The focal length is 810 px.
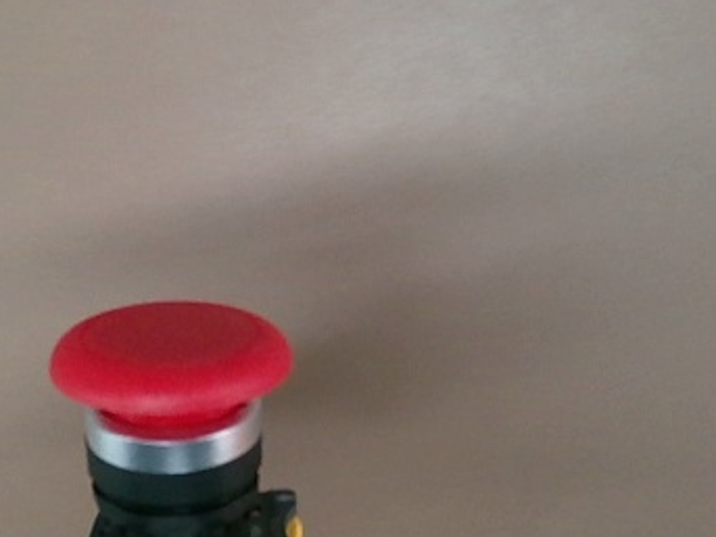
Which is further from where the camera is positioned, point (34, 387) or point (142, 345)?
point (34, 387)

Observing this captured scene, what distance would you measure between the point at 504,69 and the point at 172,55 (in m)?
0.14

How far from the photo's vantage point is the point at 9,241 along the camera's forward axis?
0.37m

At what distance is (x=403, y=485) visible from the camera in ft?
1.28

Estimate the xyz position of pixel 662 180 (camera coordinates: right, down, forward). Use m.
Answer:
(0.128, -0.037, 0.366)

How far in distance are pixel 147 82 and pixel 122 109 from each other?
1.7cm

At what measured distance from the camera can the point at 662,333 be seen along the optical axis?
0.38m

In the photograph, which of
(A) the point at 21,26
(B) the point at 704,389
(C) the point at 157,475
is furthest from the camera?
(B) the point at 704,389

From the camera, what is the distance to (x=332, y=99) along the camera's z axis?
362mm

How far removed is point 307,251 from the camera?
0.37 meters

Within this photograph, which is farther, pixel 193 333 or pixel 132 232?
pixel 132 232

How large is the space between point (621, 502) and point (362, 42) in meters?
0.24

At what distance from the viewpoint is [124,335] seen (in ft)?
0.43

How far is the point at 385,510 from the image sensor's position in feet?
1.28

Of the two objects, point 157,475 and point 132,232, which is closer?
point 157,475

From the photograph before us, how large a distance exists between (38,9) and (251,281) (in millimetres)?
157

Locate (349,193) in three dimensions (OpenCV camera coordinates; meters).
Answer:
(-0.005, -0.033, 0.368)

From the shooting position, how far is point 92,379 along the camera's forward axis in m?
0.12

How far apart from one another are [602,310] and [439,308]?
0.07 metres

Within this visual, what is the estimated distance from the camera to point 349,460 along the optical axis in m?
0.39

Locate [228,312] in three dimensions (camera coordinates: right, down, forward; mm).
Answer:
(-24, 8, 146)

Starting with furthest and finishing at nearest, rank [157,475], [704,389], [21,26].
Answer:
[704,389], [21,26], [157,475]

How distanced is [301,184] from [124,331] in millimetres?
239
